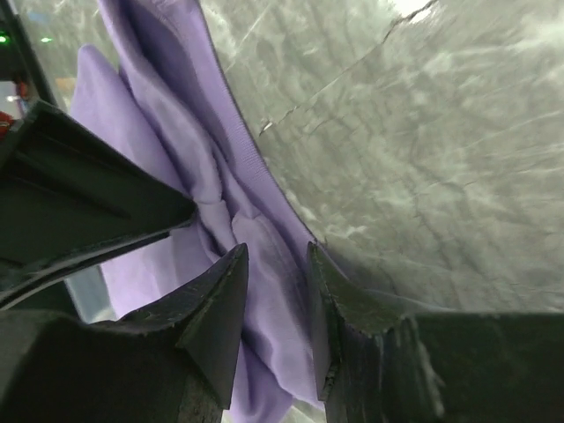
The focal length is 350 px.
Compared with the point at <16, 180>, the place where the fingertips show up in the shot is lower.
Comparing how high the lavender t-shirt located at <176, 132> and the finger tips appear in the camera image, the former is higher.
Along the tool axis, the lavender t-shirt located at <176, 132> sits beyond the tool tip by 66 millimetres.
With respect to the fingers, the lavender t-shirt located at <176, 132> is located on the left.
